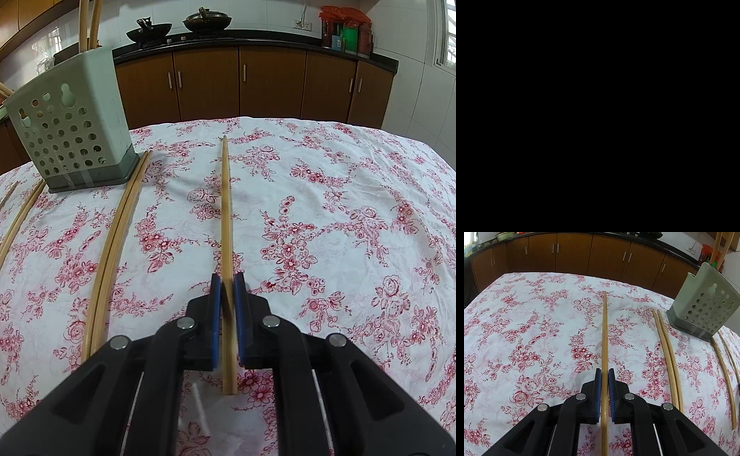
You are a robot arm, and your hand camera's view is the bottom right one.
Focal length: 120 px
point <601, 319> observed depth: 186 millimeters.
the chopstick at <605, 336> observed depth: 160 millimeters.
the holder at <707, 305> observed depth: 154 millimeters.
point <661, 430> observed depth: 50 millimeters.
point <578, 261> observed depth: 1085 millimeters.
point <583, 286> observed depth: 246 millimeters.
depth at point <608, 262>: 1080 millimeters.
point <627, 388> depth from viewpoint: 88 millimeters.
